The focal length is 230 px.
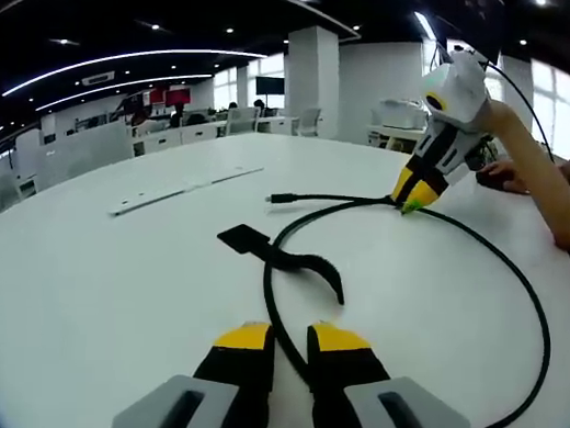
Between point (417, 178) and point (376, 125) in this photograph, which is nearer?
point (417, 178)

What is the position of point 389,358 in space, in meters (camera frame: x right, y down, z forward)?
(0.058, 0.080, 0.100)

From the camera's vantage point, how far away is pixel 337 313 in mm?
135

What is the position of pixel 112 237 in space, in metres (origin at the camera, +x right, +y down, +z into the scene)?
(-0.207, 0.028, 0.220)

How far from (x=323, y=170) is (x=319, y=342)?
0.38 meters

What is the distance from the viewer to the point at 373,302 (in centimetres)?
14.1

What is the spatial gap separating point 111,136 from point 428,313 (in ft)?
3.56

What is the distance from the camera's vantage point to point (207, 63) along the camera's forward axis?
18.347 ft

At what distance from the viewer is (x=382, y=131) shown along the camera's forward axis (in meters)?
1.97

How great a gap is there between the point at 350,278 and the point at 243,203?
18.0cm

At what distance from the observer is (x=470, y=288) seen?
13.6 centimetres

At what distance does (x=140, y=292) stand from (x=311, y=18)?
4.66 m

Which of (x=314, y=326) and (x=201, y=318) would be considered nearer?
(x=314, y=326)

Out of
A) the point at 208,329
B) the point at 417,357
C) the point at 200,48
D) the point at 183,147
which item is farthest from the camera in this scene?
the point at 200,48

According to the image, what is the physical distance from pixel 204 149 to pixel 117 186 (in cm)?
36.6

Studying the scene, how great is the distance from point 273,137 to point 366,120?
4.27 metres

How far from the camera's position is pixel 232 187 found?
362 millimetres

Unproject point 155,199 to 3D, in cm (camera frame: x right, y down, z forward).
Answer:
(-20.1, -2.3, 31.7)

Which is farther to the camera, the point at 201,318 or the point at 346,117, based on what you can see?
the point at 346,117

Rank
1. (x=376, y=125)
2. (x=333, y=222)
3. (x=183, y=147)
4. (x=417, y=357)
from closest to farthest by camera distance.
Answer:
(x=417, y=357), (x=333, y=222), (x=183, y=147), (x=376, y=125)

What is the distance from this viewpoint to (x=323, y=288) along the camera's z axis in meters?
0.16

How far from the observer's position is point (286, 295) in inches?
5.98

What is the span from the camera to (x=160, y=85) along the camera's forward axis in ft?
17.97
